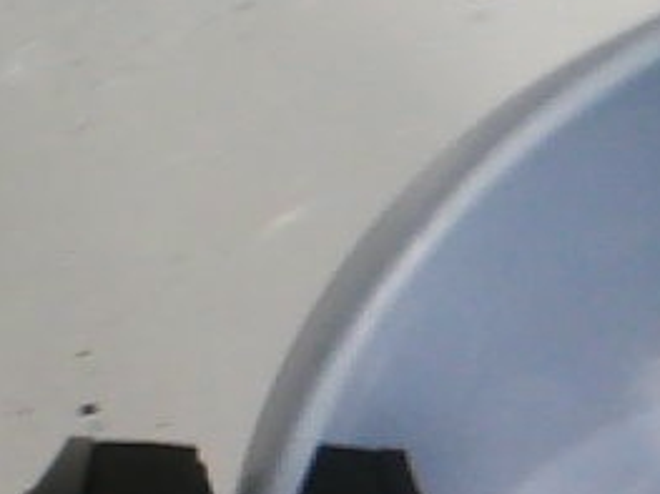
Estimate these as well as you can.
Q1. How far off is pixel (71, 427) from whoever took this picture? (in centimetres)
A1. about 24.0 cm

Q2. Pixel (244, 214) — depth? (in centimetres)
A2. about 24.6 cm

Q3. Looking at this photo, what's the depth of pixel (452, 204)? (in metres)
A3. about 0.136 m

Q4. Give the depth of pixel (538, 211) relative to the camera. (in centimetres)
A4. about 13.9 cm

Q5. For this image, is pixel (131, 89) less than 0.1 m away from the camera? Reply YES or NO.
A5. NO

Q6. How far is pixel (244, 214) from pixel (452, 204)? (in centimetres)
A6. about 11.4 cm

